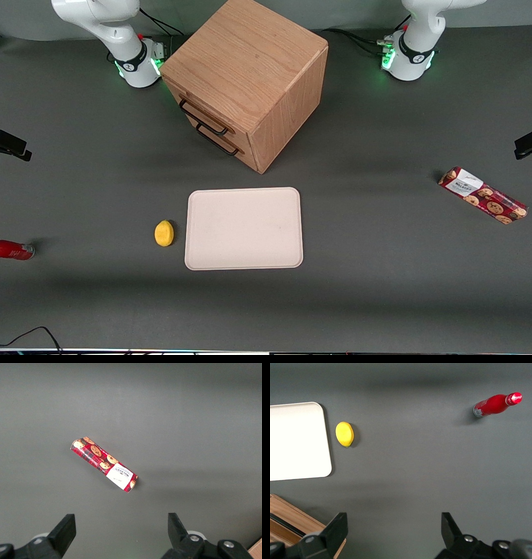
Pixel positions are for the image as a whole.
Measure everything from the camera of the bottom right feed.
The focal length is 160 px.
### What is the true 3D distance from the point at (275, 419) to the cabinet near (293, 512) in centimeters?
Approx. 34.7cm.

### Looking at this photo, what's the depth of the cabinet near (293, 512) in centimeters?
Approx. 60.1cm.

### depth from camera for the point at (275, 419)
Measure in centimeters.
Approx. 57.3cm.

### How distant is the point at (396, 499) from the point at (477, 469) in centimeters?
Approx. 32.6cm.

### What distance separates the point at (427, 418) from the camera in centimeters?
Approx. 56.6cm.

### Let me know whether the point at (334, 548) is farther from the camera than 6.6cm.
Yep.

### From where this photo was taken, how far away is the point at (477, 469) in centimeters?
Approx. 59.2cm.

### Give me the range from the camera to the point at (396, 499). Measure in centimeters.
Approx. 61.6cm.

